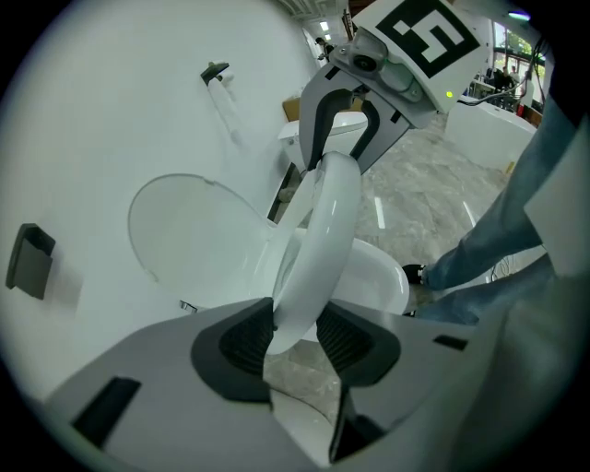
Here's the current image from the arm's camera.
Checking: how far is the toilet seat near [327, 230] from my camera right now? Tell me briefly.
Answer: Around 8.2cm.
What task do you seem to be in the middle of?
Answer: Handling a toilet seat with two grippers
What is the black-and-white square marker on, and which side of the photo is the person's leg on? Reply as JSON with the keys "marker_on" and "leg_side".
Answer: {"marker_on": "the other gripper", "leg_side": "right"}
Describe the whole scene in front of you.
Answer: Two grippers are holding a white ring-shaped toilet seat in front of a white toilet whose lid is up against a white wall. Someone in blue jeans stands on the right on a grey, marble-look floor. Dark fixtures are mounted on the wall, and a bright indoor space with windows can be seen in the background.
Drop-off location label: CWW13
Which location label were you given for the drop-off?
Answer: The drop-off location label is CWW13.
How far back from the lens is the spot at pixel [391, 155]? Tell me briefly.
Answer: I'd estimate 109.6cm.
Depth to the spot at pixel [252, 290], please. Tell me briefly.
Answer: It's roughly 43.3cm from the lens.
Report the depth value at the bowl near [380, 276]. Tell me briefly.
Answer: Its depth is about 37.3cm.
